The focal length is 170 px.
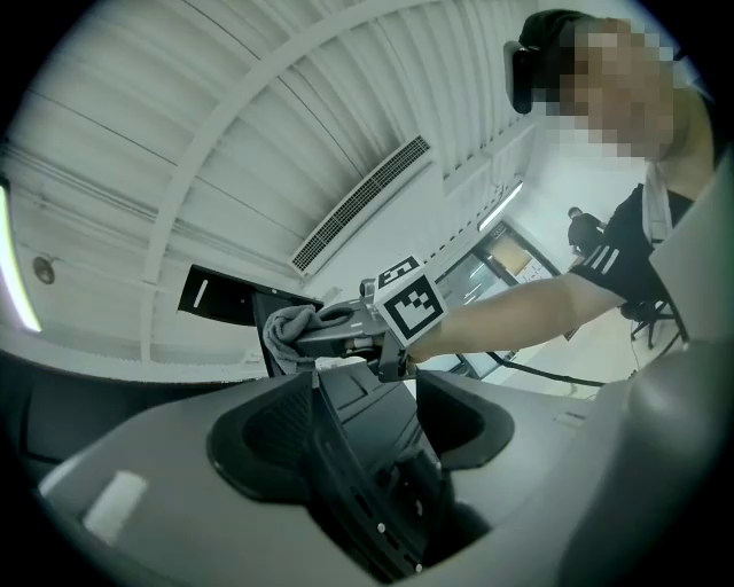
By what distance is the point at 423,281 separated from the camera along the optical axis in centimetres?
16.5

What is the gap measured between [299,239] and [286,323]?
4.742 ft

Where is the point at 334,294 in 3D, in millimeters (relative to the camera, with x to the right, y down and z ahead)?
(-327, 47, 1866)

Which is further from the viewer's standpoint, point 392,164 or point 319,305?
point 392,164

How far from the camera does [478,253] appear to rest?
3.271 metres

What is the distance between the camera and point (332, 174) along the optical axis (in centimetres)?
116.3

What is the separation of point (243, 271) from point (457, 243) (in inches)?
138.05

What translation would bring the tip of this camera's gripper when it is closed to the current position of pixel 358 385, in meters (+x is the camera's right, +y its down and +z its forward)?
(-0.024, 0.209, 0.327)

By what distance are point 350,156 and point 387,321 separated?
4.622 feet

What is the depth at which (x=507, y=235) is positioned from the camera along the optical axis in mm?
2923

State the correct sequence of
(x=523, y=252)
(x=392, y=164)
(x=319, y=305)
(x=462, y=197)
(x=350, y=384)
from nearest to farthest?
(x=319, y=305), (x=350, y=384), (x=392, y=164), (x=462, y=197), (x=523, y=252)

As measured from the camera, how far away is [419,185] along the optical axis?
1245 millimetres

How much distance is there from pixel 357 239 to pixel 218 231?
1.068 meters

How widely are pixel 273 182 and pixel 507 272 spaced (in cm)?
398.4

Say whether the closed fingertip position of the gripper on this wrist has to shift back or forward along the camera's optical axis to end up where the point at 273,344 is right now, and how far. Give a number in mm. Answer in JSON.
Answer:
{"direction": "forward", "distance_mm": 67}

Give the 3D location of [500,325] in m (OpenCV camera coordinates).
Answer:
(0.163, 0.042, 0.174)

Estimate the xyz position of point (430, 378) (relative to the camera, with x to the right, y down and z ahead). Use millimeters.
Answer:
(32, 44, 76)

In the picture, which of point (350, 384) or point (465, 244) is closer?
point (350, 384)

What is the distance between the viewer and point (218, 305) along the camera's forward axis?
0.235 metres

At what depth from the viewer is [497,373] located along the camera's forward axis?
7.956ft

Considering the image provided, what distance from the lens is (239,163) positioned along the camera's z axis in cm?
77.1

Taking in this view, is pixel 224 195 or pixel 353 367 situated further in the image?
pixel 224 195

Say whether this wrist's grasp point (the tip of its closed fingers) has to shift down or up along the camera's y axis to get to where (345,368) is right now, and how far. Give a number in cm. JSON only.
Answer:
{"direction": "down", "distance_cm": 17.6}

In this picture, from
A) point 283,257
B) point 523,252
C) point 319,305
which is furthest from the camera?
point 523,252

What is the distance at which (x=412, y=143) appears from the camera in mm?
994

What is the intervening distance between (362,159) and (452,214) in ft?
6.357

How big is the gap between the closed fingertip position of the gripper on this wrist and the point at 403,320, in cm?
7.1
